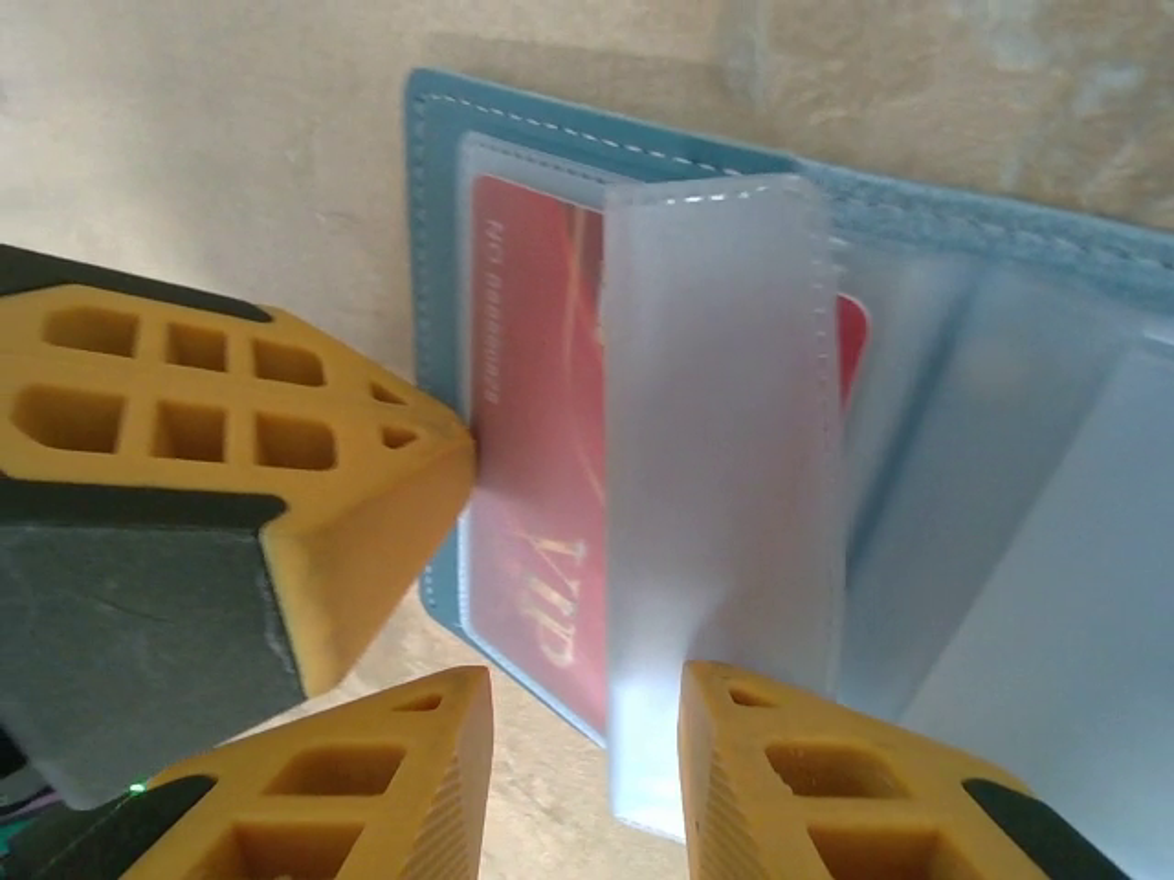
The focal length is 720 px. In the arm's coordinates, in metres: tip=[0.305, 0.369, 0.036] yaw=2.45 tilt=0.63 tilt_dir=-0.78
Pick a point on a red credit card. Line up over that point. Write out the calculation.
Red credit card: pixel (536, 563)
Where the gripper would land: (632, 651)
Gap right in the picture ≈ -0.023 m
Gap up in the picture ≈ 0.001 m
Picture right, in the arm's axes = (cos(yaw), sin(yaw)) = (cos(2.45), sin(2.45)) = (-0.770, 0.638)
Picture up, in the arm's axes = (-sin(yaw), cos(yaw)) = (-0.638, -0.770)
Move = gap right * picture right + gap up * picture up = -0.023 * (-0.770, 0.638) + 0.001 * (-0.638, -0.770) = (0.017, -0.015) m
New position = tip + move = (0.305, 0.369) + (0.017, -0.015) = (0.322, 0.354) m
Distance to move = sqrt(0.017^2 + (-0.015)^2) = 0.023 m
Lined up before moving (within 0.02 m)? 0.023 >= 0.02, so no
